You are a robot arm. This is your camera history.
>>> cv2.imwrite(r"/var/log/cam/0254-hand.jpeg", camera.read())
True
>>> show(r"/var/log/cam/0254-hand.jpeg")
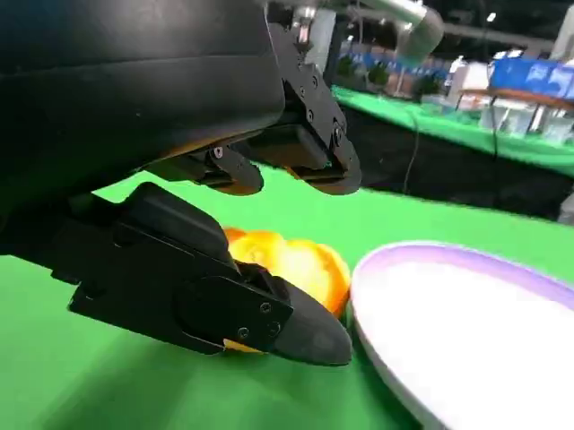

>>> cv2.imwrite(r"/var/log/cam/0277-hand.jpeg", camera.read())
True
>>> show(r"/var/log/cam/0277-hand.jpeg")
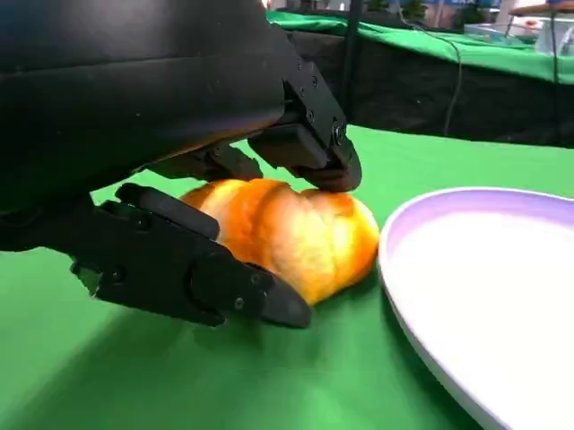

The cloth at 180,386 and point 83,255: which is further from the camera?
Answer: The cloth at 180,386
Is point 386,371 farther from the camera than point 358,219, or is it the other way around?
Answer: Point 358,219
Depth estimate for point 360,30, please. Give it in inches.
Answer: About 27.8 in
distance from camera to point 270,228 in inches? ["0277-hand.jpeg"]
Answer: About 5.1 in
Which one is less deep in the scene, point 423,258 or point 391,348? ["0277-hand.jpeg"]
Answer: Point 391,348
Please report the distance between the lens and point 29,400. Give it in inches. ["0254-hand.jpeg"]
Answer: About 5.2 in
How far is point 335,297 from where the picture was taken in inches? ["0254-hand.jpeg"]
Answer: About 7.4 in
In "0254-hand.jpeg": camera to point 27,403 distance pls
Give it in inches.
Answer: About 5.2 in
